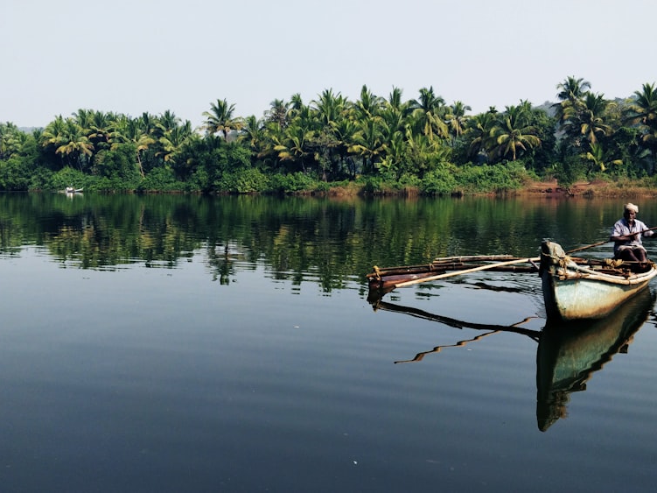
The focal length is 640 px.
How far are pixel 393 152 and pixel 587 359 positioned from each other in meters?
65.6

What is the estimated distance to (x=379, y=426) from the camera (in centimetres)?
802

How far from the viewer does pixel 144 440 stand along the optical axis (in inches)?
298

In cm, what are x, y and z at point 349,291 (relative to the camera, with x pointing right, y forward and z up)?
(54, 1687, -117)

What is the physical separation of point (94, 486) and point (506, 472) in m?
4.29

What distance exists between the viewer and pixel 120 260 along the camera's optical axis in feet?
73.4

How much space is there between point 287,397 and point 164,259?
1481cm

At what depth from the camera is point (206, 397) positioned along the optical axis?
354 inches

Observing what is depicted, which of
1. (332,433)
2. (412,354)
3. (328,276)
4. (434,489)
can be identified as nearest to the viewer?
(434,489)

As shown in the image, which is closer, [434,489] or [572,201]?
[434,489]

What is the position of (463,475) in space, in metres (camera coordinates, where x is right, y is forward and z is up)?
(1.41, 6.82, -2.40)

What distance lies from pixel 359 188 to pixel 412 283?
62003mm

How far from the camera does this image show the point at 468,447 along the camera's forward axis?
7470mm

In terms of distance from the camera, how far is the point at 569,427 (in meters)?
8.13

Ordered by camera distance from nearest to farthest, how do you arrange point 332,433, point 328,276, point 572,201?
point 332,433
point 328,276
point 572,201

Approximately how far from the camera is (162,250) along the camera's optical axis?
25108 mm

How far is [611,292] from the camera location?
1374 centimetres

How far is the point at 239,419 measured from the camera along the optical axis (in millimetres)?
8190

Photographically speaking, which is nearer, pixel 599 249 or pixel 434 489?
pixel 434 489

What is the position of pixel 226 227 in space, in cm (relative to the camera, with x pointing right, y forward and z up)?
(-567, 3551, 106)

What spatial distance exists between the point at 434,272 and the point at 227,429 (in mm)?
10614

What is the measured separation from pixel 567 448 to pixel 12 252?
22.4m

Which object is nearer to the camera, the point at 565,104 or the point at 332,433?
the point at 332,433
